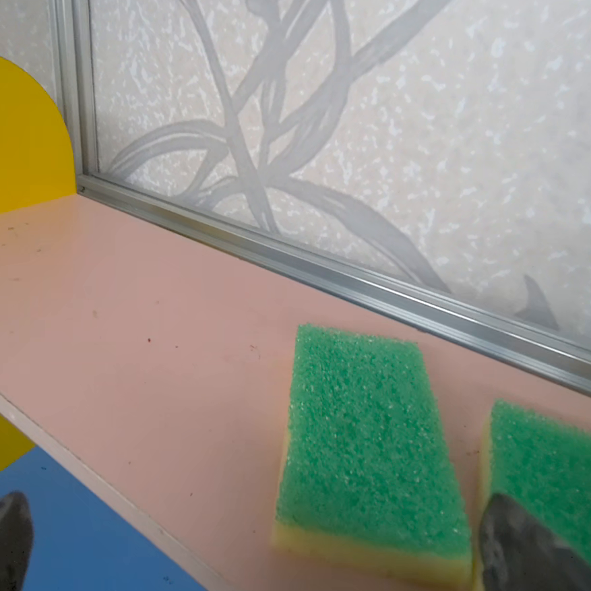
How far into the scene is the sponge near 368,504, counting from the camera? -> 6.4 inches
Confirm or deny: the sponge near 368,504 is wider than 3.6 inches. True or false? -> false
